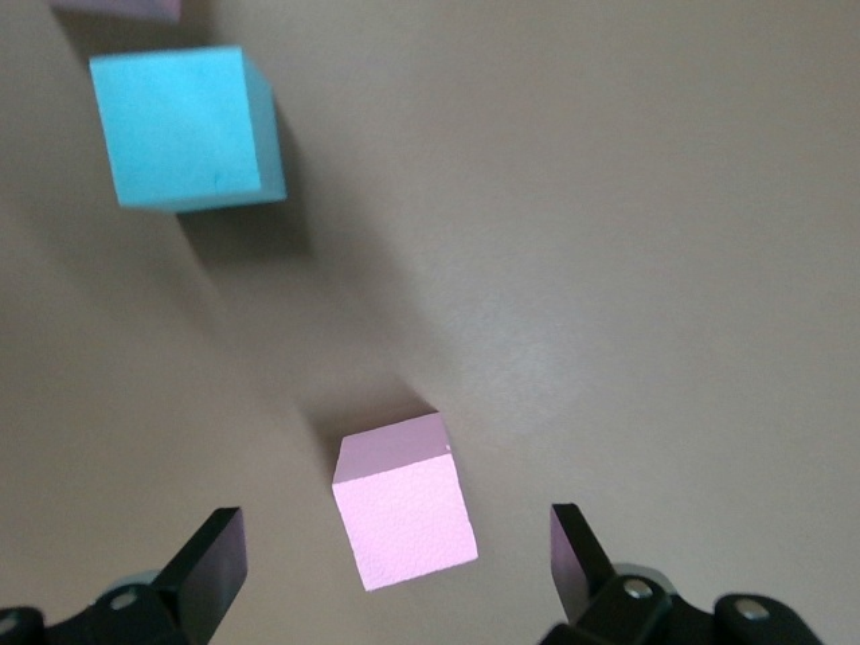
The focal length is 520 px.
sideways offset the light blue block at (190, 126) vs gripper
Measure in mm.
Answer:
92 millimeters left to line up with the light blue block at (190, 126).
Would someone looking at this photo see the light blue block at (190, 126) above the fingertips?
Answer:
Yes.
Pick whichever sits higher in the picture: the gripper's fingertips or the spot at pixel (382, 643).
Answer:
The gripper's fingertips are higher in the picture.
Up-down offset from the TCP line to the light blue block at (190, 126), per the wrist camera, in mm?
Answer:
Moving 136 millimeters up aligns it.
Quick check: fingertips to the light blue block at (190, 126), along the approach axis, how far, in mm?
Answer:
About 73 millimeters, forward only.
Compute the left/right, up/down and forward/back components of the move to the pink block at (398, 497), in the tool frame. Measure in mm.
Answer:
The hand-frame displacement from the fingertips to the pink block at (398, 497) is 5 millimeters left, 33 millimeters down and 83 millimeters forward.
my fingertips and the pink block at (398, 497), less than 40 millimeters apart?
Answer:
No
